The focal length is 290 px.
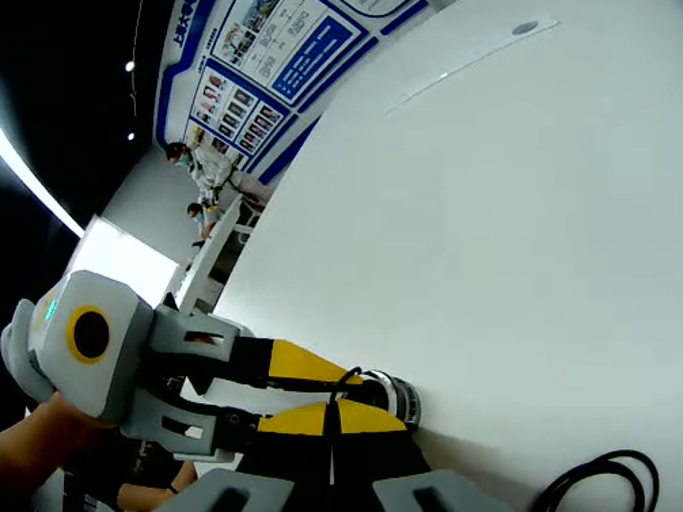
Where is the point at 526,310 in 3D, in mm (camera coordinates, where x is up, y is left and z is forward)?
(-22, -79, 104)

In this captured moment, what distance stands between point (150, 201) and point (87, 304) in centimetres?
450.2

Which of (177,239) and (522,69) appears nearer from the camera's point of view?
(522,69)

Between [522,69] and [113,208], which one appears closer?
[522,69]

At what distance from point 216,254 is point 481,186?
1.94 m

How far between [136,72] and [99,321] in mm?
3696

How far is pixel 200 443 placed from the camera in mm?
102

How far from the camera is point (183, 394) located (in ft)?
1.59

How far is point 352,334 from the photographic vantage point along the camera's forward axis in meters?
0.19

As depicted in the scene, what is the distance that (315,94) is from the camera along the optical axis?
2.31m

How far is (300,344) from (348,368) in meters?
0.07

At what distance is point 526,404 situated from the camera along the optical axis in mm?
82

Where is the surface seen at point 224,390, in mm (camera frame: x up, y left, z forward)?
(-171, 149, 318)

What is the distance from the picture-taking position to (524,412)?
80 millimetres

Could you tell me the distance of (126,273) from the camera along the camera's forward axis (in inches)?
126.79

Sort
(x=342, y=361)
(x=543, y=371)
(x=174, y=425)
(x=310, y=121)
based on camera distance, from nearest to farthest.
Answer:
(x=543, y=371), (x=174, y=425), (x=342, y=361), (x=310, y=121)

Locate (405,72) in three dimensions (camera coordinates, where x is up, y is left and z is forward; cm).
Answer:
(33.9, -11.9, 44.4)

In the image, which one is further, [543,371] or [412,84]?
[412,84]

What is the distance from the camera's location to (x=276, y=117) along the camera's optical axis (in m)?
2.70

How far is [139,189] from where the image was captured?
349.6 centimetres

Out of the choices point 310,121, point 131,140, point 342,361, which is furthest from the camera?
point 131,140

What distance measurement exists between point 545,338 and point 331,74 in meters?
2.52

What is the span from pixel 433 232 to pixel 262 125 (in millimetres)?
3173
